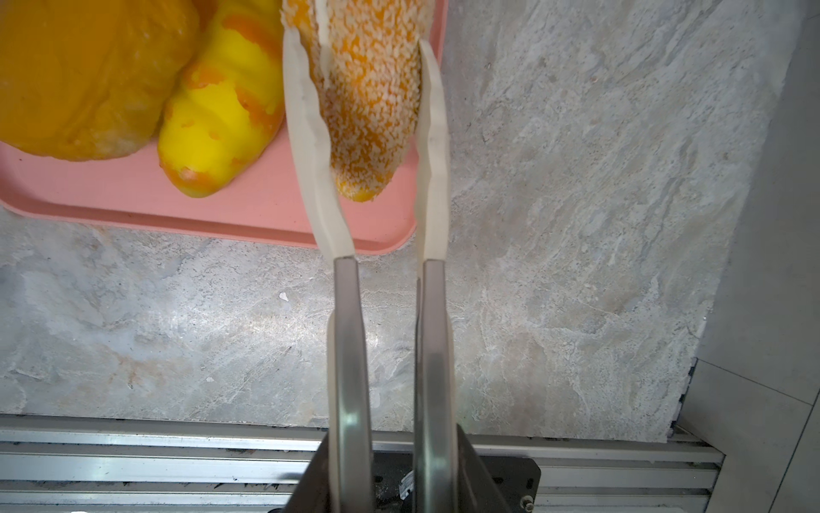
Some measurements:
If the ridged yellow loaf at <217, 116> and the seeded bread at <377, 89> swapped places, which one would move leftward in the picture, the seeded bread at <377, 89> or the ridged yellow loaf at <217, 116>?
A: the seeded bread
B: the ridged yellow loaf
A

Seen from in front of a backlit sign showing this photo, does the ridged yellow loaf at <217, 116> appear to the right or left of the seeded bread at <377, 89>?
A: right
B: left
B

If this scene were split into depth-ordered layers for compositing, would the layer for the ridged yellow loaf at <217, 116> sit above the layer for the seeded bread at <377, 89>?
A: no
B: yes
A

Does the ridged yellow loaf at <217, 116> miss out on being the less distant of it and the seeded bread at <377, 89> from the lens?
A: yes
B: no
A

